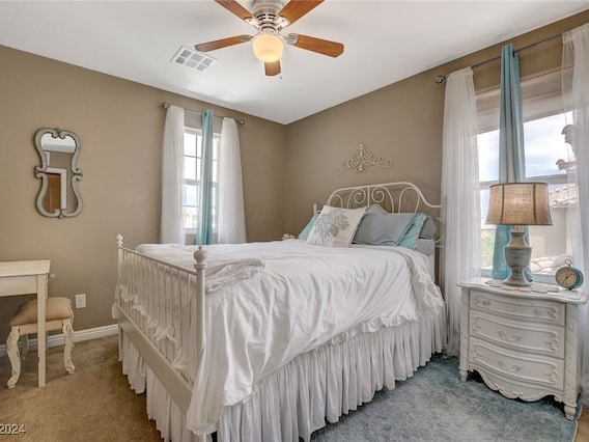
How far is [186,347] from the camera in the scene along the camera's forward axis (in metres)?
1.23

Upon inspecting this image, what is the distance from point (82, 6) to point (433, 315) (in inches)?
133

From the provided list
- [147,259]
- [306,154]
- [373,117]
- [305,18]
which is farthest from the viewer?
[306,154]

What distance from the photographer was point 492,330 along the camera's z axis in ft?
6.36

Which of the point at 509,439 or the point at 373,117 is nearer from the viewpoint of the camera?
the point at 509,439

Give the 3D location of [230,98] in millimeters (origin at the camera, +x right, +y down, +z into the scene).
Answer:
(-755, -1459, 3514)

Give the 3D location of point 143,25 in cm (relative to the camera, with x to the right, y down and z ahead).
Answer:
(-112, -146, 221)

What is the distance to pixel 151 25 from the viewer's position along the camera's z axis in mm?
2214

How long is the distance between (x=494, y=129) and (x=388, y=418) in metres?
2.33

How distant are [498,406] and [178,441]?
182 centimetres

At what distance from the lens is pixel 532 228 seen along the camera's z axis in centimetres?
220

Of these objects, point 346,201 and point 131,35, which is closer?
point 131,35

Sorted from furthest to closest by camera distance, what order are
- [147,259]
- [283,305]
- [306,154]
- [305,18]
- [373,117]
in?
[306,154]
[373,117]
[305,18]
[147,259]
[283,305]

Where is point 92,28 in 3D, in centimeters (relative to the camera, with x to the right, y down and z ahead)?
(-153, -146, 226)

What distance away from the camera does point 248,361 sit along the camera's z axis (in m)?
1.18

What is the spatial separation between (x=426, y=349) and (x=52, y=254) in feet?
10.9

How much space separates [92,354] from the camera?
252 cm

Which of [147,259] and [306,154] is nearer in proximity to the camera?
[147,259]

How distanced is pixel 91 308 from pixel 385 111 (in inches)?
141

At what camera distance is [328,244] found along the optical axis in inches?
107

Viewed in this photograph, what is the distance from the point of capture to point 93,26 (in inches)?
88.1

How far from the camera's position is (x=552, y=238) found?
6.93 feet

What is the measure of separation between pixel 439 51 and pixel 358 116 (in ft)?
3.53
